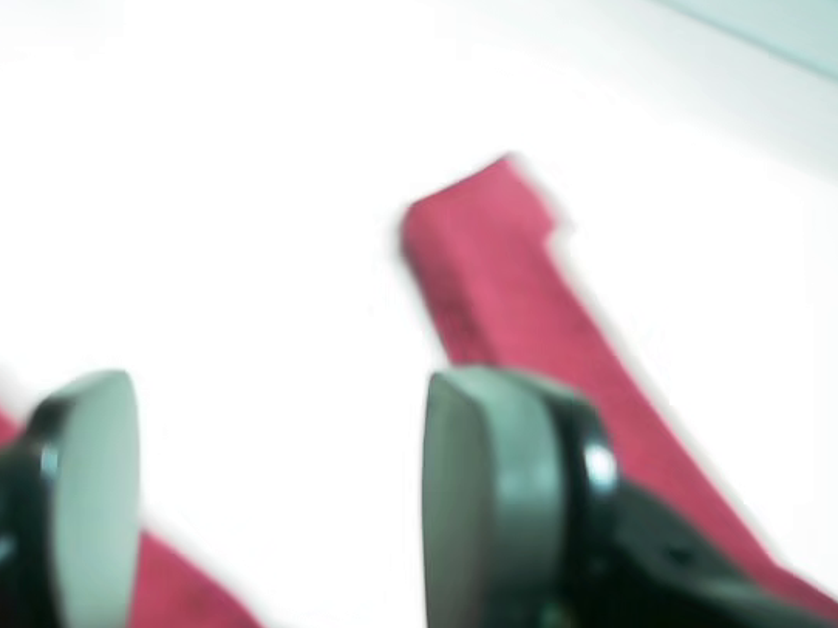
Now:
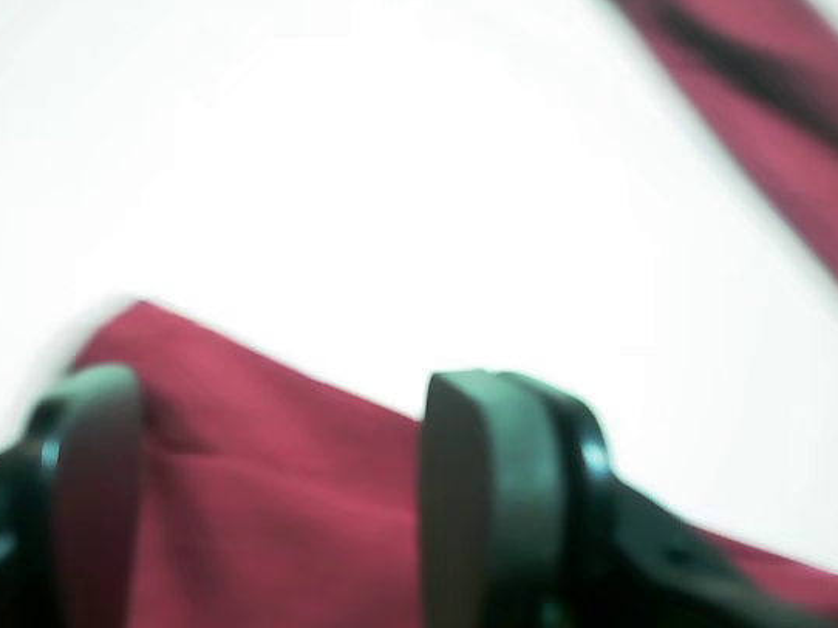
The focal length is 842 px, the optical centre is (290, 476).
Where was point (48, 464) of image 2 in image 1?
on the gripper
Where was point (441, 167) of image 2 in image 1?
[237, 511]
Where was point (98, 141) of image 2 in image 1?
out of view
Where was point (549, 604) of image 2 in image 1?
on the gripper
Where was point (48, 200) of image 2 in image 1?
out of view
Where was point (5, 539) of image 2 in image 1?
on the gripper
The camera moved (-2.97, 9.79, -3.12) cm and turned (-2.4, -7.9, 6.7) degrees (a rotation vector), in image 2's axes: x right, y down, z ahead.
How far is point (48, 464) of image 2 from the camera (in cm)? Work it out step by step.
In image 1: it moves with the camera, so can't triangulate
Depth ≈ 8.9 cm
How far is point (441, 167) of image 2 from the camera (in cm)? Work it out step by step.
In image 1: (237, 511)
Lens distortion: small
Corrected for the turn = (237, 511) rotated by (2.4, 7.9, -6.7) degrees = (355, 475)
Parallax in y = 475 - 167 = 308 px
Pixels from centre = 475 - 476 = -1 px
Depth = (focal length * move down - pixels from centre * move ahead) / parallax = (842 * 9.79 - (-1) * (-3.12)) / 308 = (8243.18 - 3.12) / 308 = 8240.06 / 308 = 26.8 cm
